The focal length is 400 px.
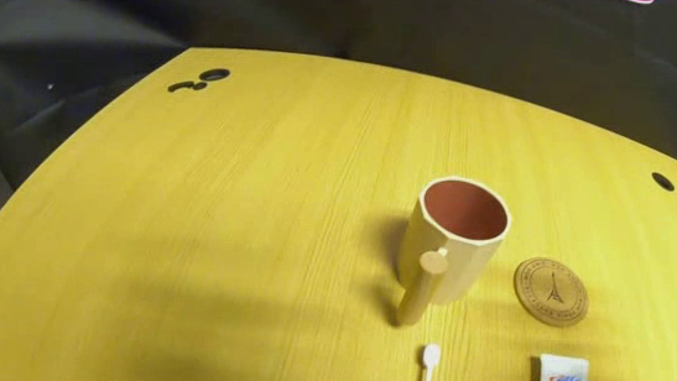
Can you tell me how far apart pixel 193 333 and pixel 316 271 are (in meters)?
0.126

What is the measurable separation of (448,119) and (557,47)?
26.1 cm

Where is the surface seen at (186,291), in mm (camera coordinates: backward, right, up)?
(-325, -139, -93)

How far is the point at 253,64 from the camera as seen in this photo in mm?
694

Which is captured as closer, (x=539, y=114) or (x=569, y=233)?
(x=569, y=233)

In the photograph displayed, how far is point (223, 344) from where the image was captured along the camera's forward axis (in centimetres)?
28.7

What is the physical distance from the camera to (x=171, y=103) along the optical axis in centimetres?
57.6

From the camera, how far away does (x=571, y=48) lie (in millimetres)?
573

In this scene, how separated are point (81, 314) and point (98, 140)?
12.41 inches

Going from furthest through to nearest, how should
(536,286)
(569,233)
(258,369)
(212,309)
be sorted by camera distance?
1. (569,233)
2. (536,286)
3. (212,309)
4. (258,369)

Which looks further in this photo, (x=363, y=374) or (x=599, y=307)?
(x=599, y=307)

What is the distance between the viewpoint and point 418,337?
1.002 feet

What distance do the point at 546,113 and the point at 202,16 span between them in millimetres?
698

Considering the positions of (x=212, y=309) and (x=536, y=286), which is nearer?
(x=212, y=309)

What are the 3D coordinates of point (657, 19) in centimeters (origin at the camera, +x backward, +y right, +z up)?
(-45.0, 49.1, 38.2)

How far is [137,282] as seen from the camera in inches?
12.90

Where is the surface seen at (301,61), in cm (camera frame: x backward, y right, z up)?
(-71.7, -7.8, 28.0)

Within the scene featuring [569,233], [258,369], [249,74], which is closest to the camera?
[258,369]

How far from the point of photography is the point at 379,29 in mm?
657

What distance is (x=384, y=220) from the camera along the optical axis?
410 millimetres

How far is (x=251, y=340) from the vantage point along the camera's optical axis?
11.48 inches

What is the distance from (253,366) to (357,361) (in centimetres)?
8.4

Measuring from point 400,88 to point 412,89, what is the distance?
0.022m
